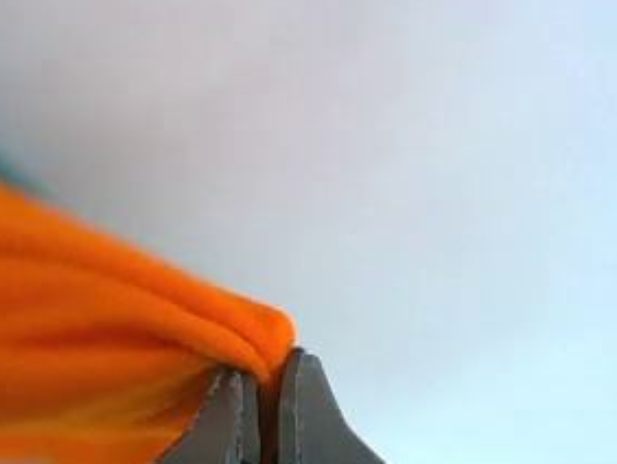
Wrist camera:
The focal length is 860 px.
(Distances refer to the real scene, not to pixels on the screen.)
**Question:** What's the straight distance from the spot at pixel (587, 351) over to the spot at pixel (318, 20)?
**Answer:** Approximately 14.7 centimetres

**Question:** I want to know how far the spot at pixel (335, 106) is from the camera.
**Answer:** Approximately 29.2 centimetres

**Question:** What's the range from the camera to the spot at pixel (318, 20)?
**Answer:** Approximately 27.6 centimetres

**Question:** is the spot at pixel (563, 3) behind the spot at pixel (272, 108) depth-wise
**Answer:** No

